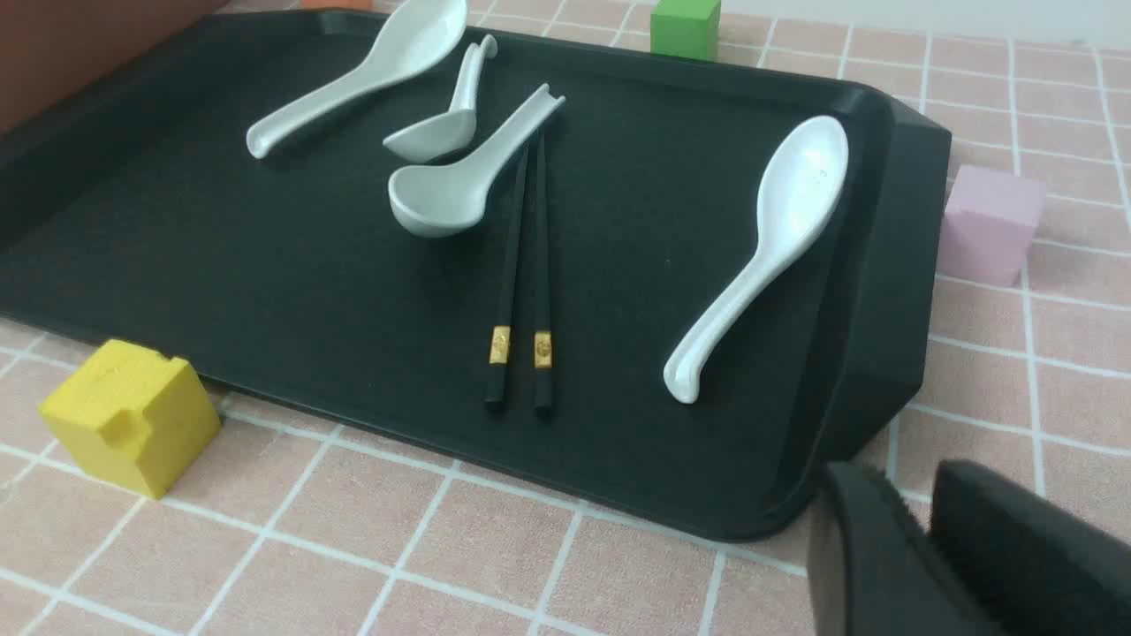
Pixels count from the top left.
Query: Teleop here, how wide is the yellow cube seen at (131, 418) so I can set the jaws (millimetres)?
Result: About 53 millimetres, judging by the image.
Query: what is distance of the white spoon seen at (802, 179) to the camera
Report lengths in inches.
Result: I'd say 14.1 inches.
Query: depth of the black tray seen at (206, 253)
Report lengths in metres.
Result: Somewhere near 0.372 metres.
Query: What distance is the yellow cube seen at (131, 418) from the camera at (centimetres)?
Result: The depth is 26.5 centimetres.
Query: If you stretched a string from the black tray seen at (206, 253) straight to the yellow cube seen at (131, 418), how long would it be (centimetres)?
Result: Around 12.7 centimetres.
